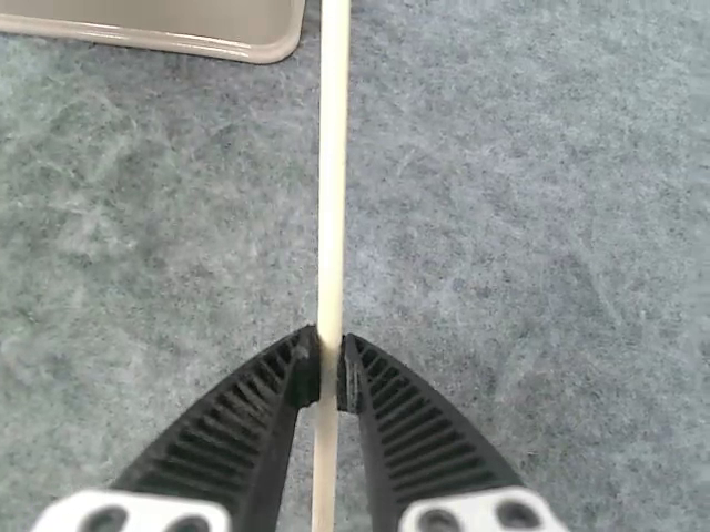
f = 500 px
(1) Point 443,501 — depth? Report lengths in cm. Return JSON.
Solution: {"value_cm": 7.8}
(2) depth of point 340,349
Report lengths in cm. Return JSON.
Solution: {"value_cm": 13.1}
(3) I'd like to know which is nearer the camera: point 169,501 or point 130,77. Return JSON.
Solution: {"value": "point 169,501"}
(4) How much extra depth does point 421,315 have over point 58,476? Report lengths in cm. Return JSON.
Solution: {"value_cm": 3.5}
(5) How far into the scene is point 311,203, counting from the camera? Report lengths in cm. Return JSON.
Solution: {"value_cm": 20.1}
